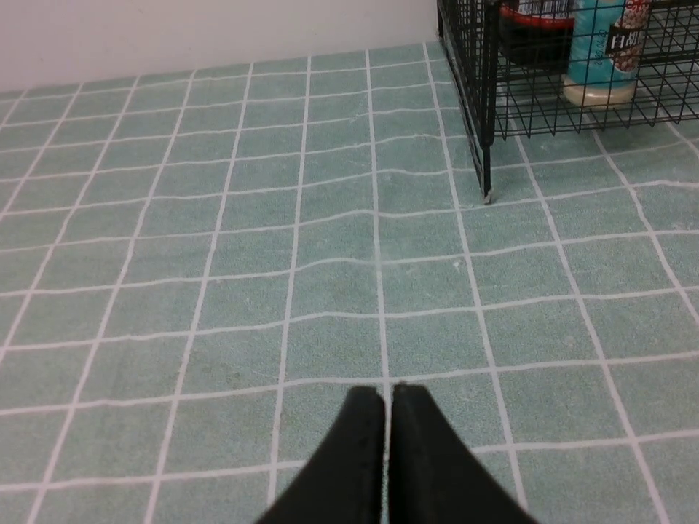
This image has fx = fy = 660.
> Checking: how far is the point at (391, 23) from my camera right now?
549 mm or so.
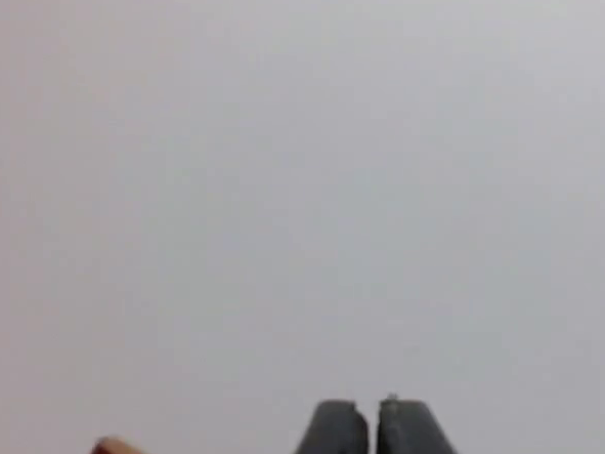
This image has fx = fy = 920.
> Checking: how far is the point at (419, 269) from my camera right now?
599 mm or so.
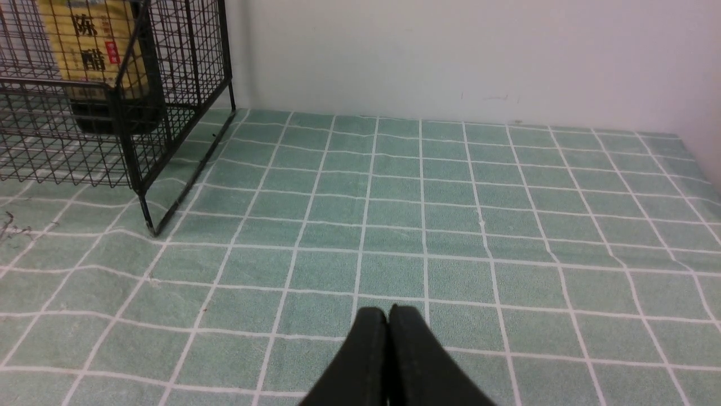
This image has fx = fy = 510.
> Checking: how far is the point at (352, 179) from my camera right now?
469 mm or so.
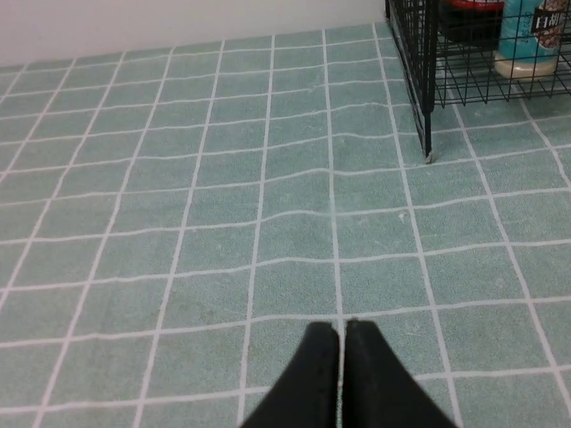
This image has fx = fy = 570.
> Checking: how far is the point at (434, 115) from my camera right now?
421 mm or so.
